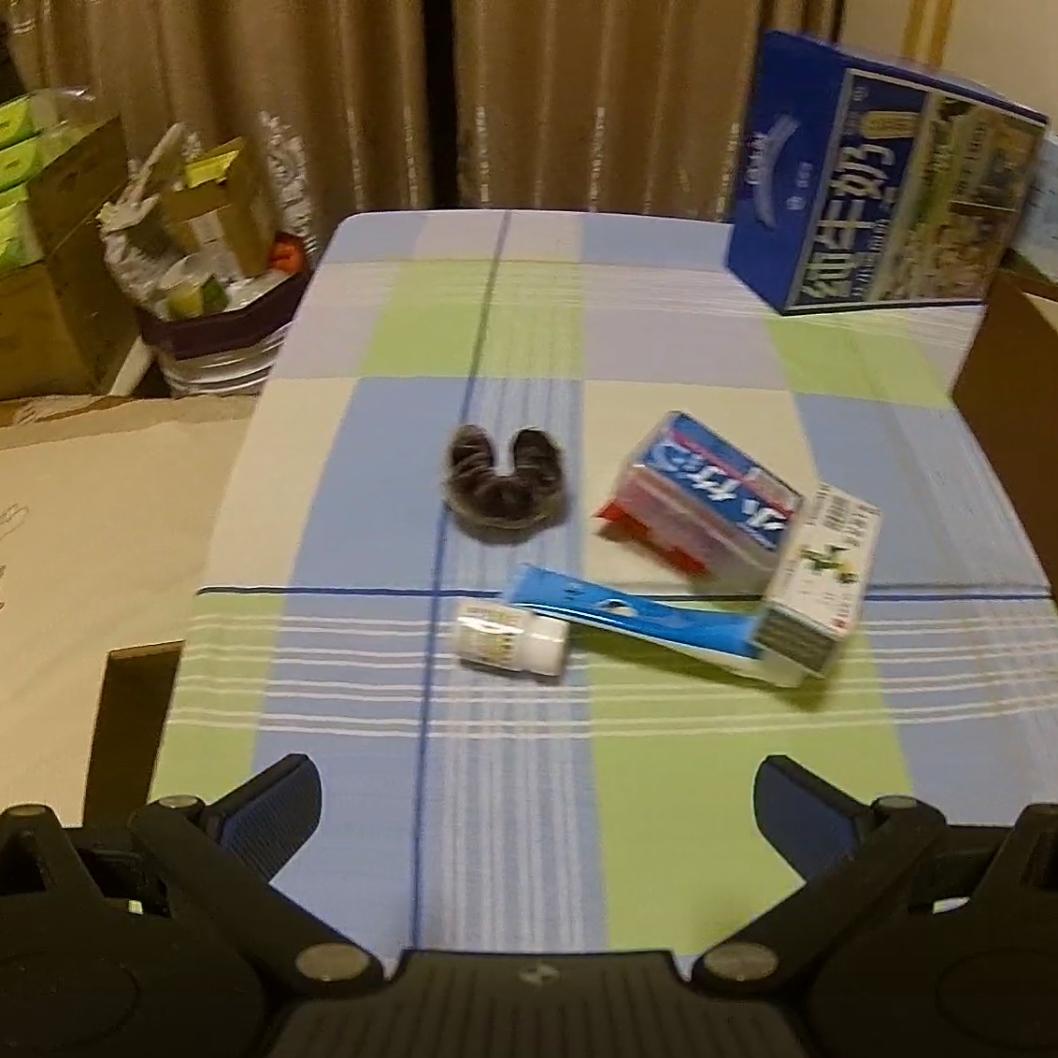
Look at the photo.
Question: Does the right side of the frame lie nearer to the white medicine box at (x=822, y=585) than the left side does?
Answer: Yes

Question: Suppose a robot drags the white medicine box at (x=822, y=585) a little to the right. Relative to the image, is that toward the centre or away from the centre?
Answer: Away from the centre

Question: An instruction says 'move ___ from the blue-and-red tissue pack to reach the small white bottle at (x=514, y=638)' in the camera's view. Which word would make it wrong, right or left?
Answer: Right

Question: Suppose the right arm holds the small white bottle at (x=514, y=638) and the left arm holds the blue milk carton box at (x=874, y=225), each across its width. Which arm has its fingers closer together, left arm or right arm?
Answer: Right arm

